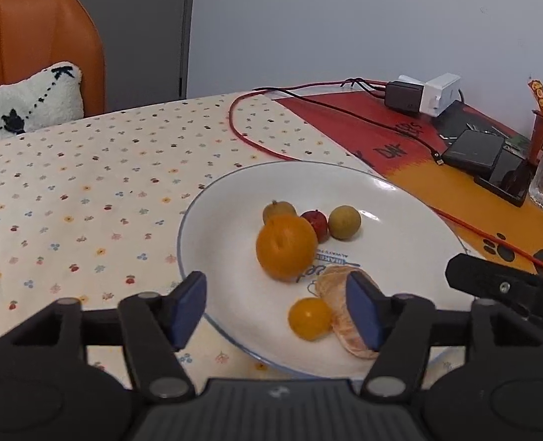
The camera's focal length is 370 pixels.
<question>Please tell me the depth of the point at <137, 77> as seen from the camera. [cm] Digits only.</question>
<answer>171.6</answer>
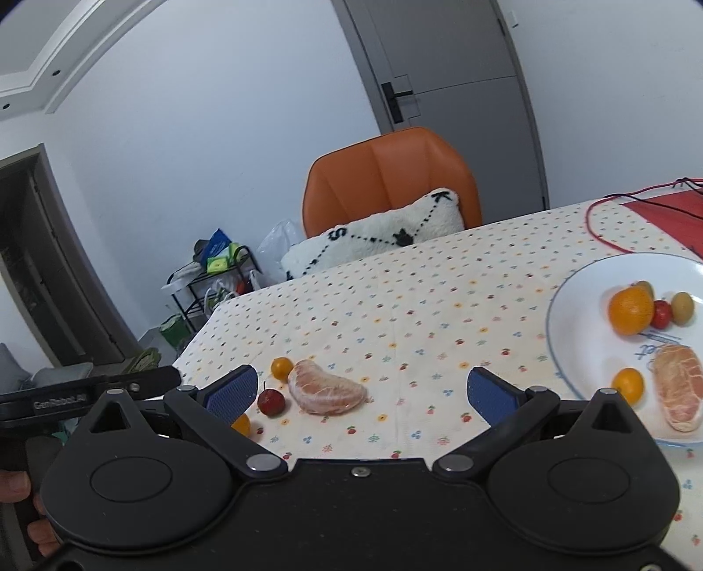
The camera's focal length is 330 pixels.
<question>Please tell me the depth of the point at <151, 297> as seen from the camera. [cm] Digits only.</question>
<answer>228.8</answer>
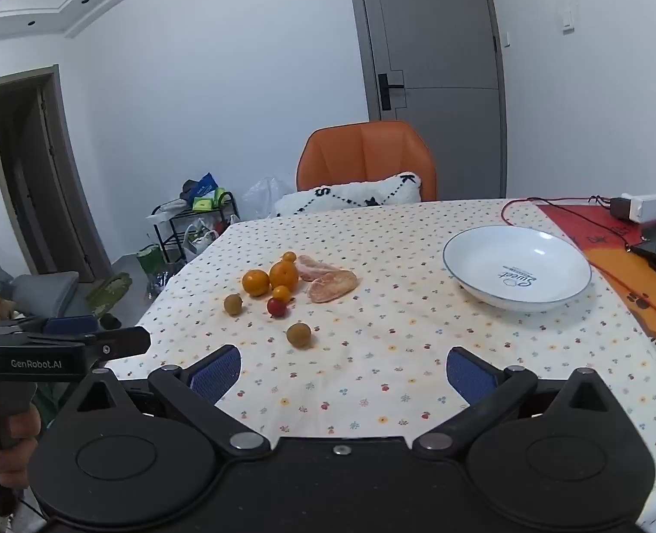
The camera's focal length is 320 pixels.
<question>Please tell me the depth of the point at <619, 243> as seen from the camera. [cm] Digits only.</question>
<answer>41.0</answer>
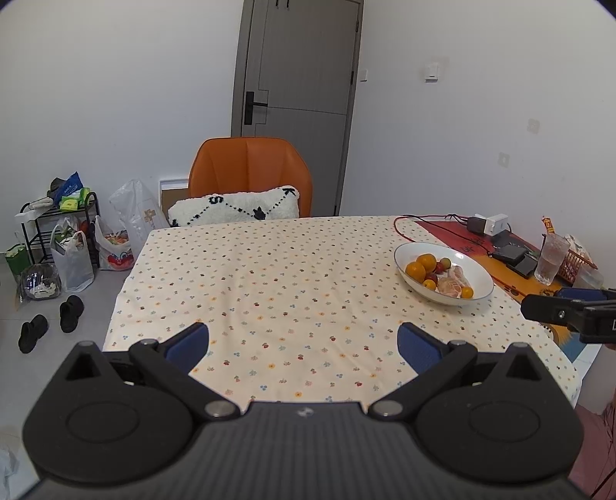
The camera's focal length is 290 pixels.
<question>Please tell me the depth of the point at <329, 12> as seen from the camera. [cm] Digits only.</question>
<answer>150.1</answer>
